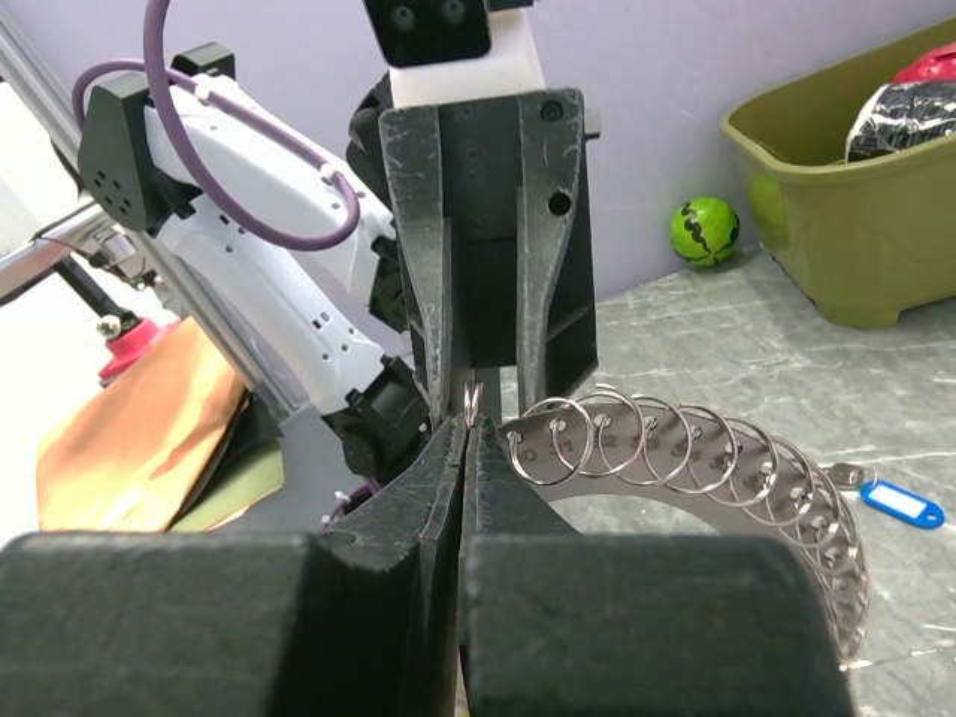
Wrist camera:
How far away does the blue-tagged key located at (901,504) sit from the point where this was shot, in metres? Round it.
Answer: Its depth is about 0.39 metres.
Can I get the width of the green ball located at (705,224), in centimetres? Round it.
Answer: 8 centimetres wide.
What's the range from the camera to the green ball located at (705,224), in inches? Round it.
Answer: Maybe 27 inches.
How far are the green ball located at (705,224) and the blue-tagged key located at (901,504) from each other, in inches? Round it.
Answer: My estimate is 15 inches.
